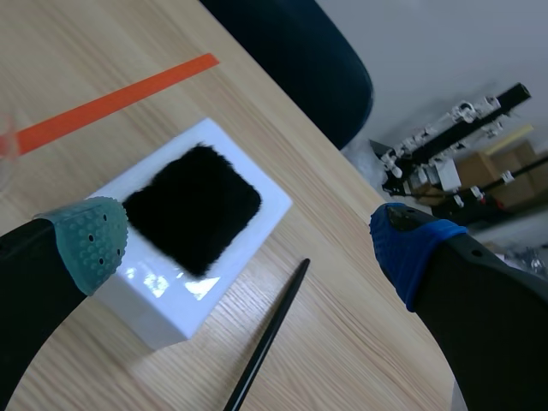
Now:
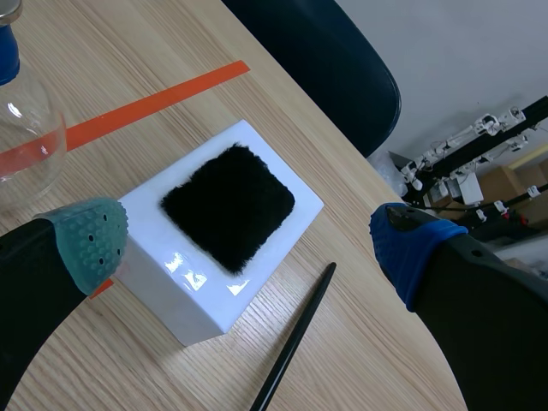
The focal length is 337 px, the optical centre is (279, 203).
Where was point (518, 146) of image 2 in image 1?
[493, 133]
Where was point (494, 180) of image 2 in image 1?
[471, 166]
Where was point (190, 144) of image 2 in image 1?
[156, 142]
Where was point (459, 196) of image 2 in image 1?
[438, 182]
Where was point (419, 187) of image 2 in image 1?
[399, 175]
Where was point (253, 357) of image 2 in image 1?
[226, 357]
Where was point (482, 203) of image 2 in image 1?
[460, 189]
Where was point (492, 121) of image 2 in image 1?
[468, 108]
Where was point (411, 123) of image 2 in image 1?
[390, 111]
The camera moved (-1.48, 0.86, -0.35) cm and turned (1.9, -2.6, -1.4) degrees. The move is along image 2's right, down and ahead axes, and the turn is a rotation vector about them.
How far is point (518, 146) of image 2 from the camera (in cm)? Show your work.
In image 1: (493, 133)
Lens distortion: small
Corrected for the turn = (493, 133) rotated by (-1.9, 2.6, 1.4) degrees = (515, 148)
Parallax in x = 515 − 518 = -3 px, too small to triangulate
Estimated depth ≈ 143.7 cm
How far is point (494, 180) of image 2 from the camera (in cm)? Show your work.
In image 1: (471, 166)
Lens distortion: small
Corrected for the turn = (471, 166) rotated by (-1.9, 2.6, 1.4) degrees = (492, 181)
Parallax in x = 492 − 494 = -2 px, too small to triangulate
Estimated depth ≈ 170.0 cm
